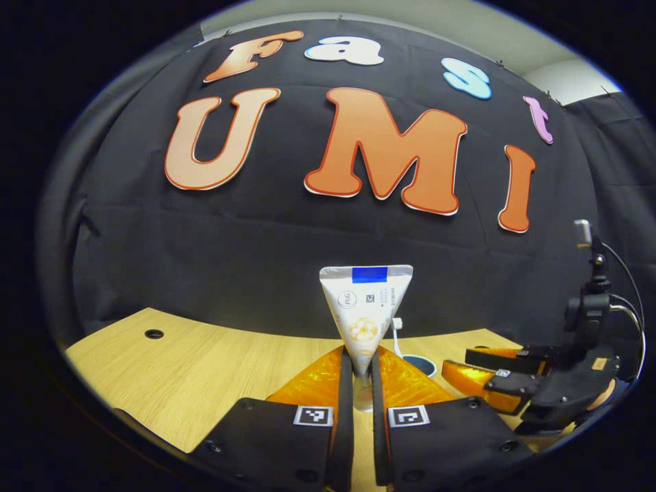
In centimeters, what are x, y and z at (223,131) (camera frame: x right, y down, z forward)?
(-28.6, -33.3, 44.9)

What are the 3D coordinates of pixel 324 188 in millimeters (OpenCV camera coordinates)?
(-10, -151, 495)

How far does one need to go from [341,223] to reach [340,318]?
42.3cm

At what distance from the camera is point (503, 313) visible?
633 millimetres

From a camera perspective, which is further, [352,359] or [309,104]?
[309,104]

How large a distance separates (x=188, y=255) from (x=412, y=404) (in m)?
0.622

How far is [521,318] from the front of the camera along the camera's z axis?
25.38 inches

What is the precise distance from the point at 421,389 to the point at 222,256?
55.3 centimetres

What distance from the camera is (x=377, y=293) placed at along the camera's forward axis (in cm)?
11.2

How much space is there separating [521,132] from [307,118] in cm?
77.6

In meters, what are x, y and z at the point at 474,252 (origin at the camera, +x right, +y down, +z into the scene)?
(0.446, 0.021, 0.561)

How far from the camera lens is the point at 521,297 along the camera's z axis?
622 mm

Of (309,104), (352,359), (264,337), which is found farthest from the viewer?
(264,337)

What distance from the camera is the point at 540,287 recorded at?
24.26 inches

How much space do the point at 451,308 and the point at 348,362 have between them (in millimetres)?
651

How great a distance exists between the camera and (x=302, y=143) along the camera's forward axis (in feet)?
1.543

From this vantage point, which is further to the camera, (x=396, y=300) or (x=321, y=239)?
(x=321, y=239)

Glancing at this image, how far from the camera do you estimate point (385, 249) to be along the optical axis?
0.542 m

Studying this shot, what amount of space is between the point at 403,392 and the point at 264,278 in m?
0.511

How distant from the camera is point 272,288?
1.808ft

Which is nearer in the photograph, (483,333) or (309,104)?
(309,104)

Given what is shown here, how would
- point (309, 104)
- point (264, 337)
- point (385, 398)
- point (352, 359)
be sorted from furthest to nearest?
point (264, 337)
point (309, 104)
point (352, 359)
point (385, 398)

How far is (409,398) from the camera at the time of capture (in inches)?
2.62
